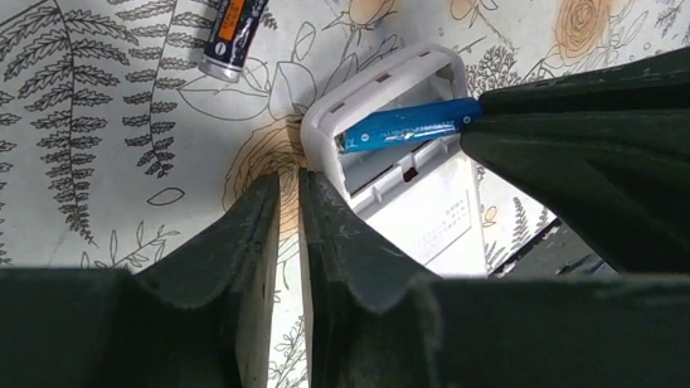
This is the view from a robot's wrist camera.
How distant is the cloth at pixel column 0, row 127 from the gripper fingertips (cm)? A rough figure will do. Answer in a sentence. The gap between the jaw tips and the cloth is about 7 cm.
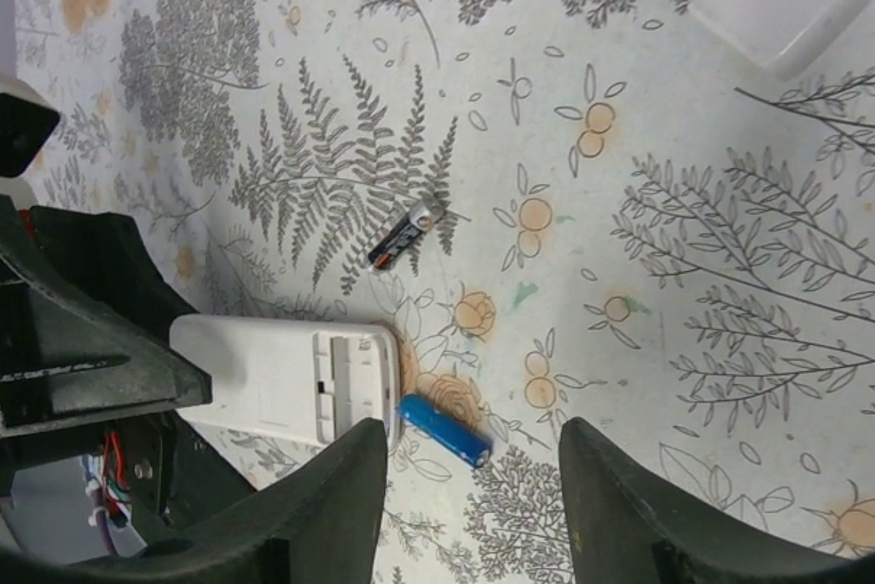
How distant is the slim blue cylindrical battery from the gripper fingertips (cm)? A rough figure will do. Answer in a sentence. The gap between the jaw tips and the slim blue cylindrical battery is about 9 cm.
